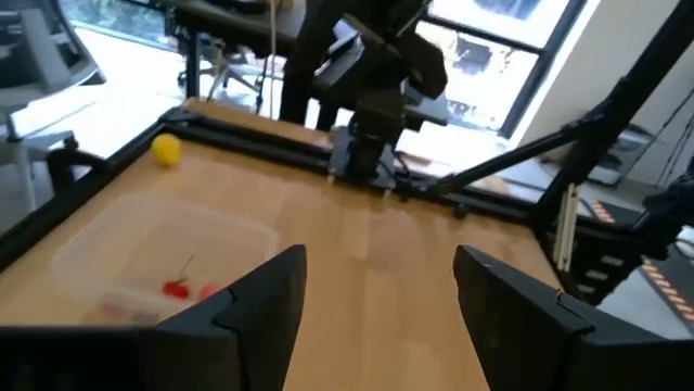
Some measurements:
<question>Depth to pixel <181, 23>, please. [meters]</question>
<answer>About 0.873 m</answer>
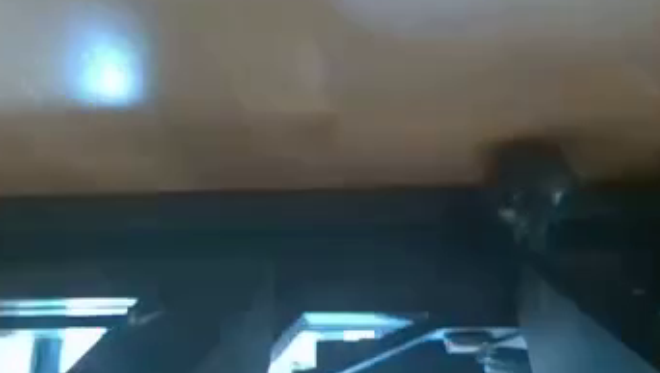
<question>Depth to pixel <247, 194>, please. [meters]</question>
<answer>About 0.117 m</answer>
